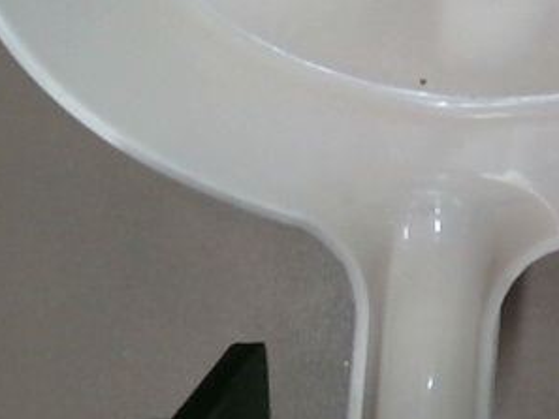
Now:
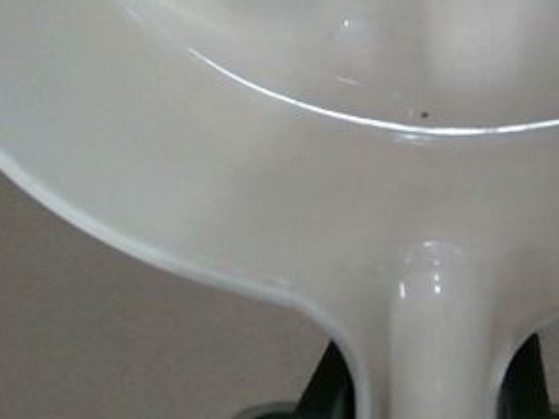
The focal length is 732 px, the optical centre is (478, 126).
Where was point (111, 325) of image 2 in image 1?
[128, 233]
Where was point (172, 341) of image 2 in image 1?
[186, 255]
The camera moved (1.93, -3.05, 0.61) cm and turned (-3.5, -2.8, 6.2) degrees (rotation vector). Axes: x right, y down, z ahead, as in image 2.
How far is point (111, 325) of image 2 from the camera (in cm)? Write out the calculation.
Same point in image 1: (128, 233)
Lens distortion: small
Corrected for the turn = (128, 233) rotated by (3.5, 2.8, -6.2) degrees = (184, 220)
Shift in y = 220 - 325 = -105 px
Pixels from centre = 220 - 126 = 94 px
Depth = (focal length * move down - pixels from centre * move ahead) / shift = (732 * (-3.05) - 94 * 0.61) / (-105) = (-2232.6 - 57.34) / (-105) = -2289.94 / (-105) = 21.8 cm
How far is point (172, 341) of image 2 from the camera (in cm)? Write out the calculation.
Same point in image 1: (186, 255)
Lens distortion: small
Corrected for the turn = (186, 255) rotated by (3.5, 2.8, -6.2) degrees = (242, 235)
Shift in y = 235 - 341 = -106 px
Pixels from centre = 235 - 126 = 109 px
Depth = (focal length * move down - pixels from centre * move ahead) / shift = (732 * (-3.05) - 109 * 0.61) / (-106) = (-2232.6 - 66.49) / (-106) = -2299.09 / (-106) = 21.7 cm
